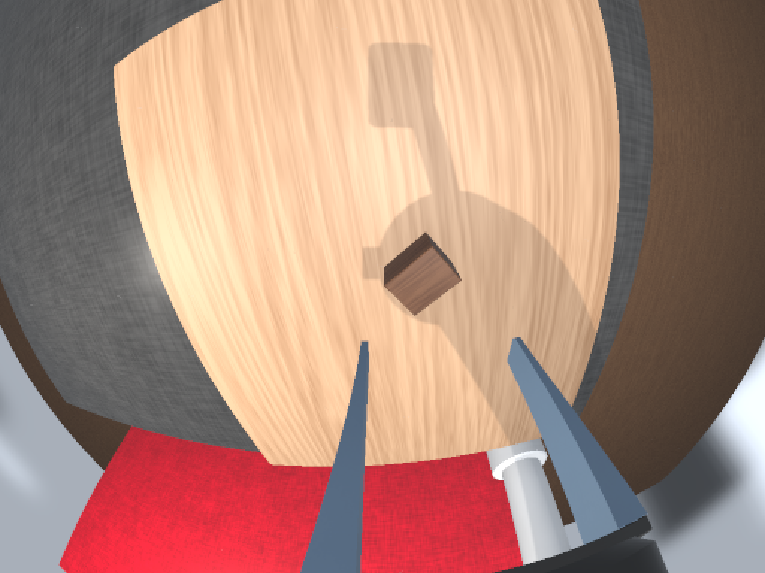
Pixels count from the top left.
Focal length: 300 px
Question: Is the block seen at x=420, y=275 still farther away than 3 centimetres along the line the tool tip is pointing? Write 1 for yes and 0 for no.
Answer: 1

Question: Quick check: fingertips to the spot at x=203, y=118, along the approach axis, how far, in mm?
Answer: Around 110 millimetres forward.

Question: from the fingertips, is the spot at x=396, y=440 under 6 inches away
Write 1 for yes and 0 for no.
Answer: 0

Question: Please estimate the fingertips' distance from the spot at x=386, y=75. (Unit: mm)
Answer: Around 185 millimetres to the spot at x=386, y=75.

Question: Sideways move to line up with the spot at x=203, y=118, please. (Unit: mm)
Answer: Around 170 millimetres left.

